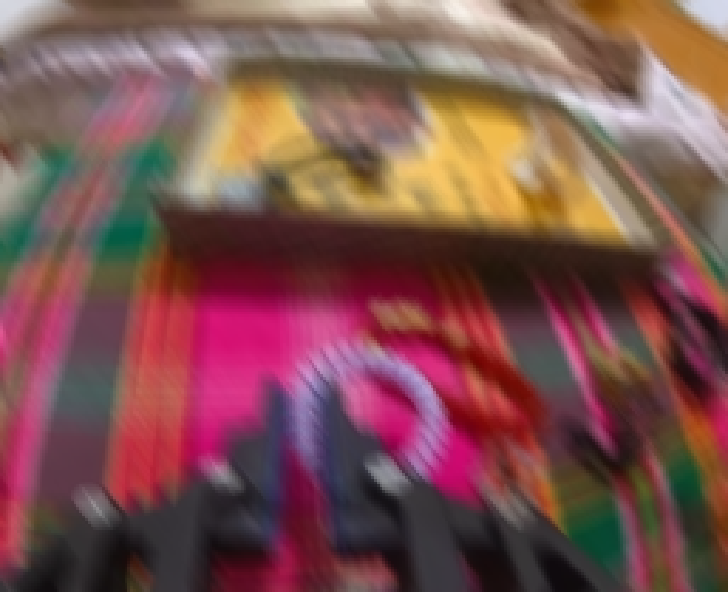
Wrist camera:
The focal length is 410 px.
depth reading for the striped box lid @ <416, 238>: 191 mm
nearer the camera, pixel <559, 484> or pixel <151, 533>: Pixel <151, 533>
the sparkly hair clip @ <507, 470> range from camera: 146 mm
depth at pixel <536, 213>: 257 mm
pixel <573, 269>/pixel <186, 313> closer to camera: Pixel <186, 313>
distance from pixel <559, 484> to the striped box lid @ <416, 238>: 130 mm
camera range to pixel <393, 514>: 72 mm
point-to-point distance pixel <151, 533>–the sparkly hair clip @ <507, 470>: 132 mm
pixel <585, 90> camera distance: 747 mm
